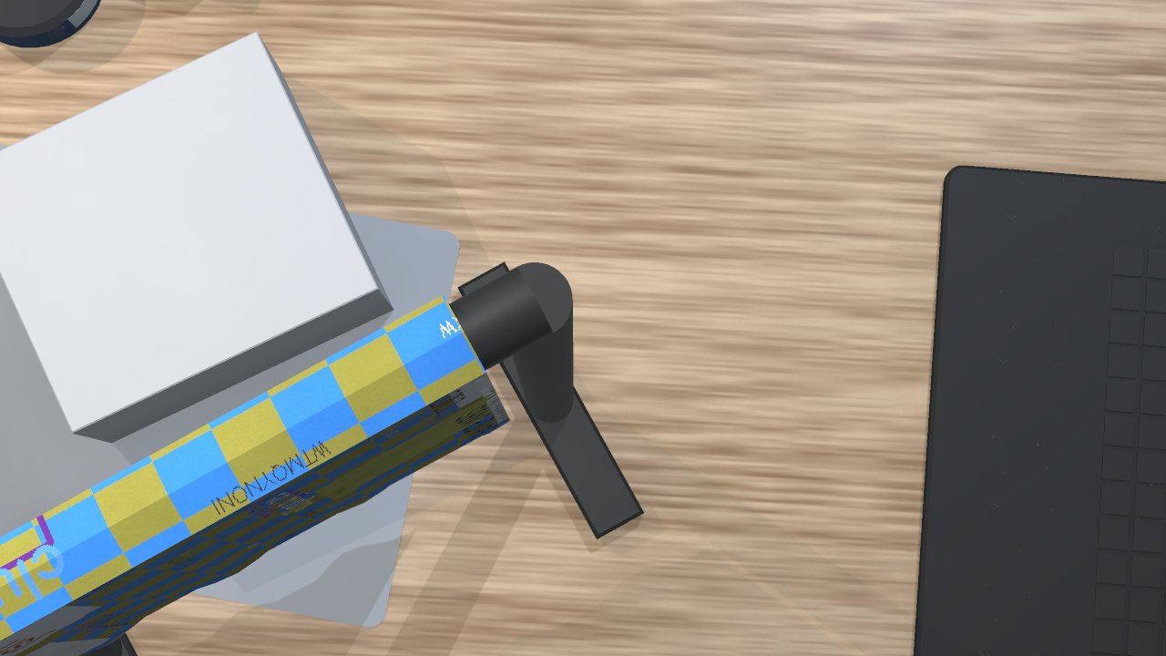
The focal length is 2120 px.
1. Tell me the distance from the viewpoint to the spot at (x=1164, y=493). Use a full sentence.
The estimated depth of the spot at (x=1164, y=493) from the camera is 116.9 centimetres.
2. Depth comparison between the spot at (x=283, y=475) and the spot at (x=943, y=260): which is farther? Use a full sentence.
Of the spot at (x=283, y=475) and the spot at (x=943, y=260), the one with the larger depth is the spot at (x=943, y=260).
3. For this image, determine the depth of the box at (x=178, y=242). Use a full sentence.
The box at (x=178, y=242) is at a depth of 109.8 centimetres.
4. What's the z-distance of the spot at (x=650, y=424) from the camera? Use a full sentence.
Relative to the camera, the spot at (x=650, y=424) sits at a depth of 118.5 centimetres.
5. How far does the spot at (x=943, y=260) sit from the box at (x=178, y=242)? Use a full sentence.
The actual distance between the box at (x=178, y=242) and the spot at (x=943, y=260) is close to 42.0 centimetres.
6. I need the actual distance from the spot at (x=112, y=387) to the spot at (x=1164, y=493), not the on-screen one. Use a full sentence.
Between the spot at (x=112, y=387) and the spot at (x=1164, y=493), the distance is 57.1 centimetres.
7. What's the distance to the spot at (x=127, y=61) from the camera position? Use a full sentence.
Seen from the camera, the spot at (x=127, y=61) lies at a depth of 120.6 centimetres.
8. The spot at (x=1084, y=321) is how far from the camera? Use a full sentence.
In this image, the depth of the spot at (x=1084, y=321) is roughly 118.0 centimetres.
